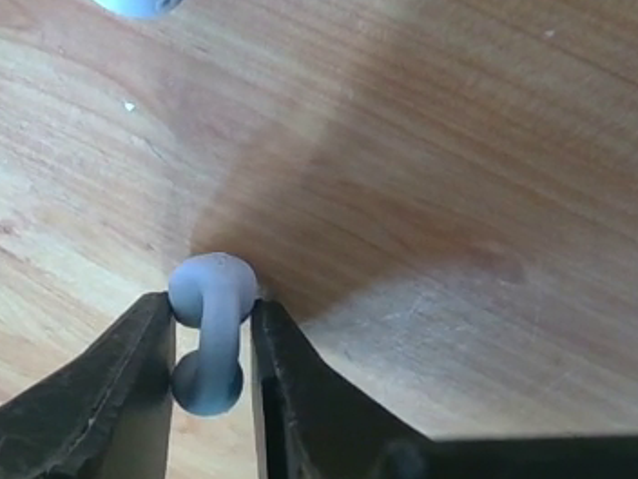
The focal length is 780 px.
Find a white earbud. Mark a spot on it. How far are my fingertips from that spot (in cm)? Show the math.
Where the fingertips would meet: pixel (216, 313), depth ≈ 14.9 cm
White earbud: pixel (214, 291), depth ≈ 13.9 cm
Ahead = object depth − fingertip depth = 13.9 − 14.9 = -1.0 cm
Right of the fingertips ≈ 0.0 cm
Down from the fingertips ≈ -0.5 cm
Distance = √(ahead² + right² + down²) = √((-1.0)² + 0.0² + (-0.5)²) = 1.1 cm
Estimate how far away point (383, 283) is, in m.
0.132
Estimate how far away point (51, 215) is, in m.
0.159
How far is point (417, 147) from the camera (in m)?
0.110
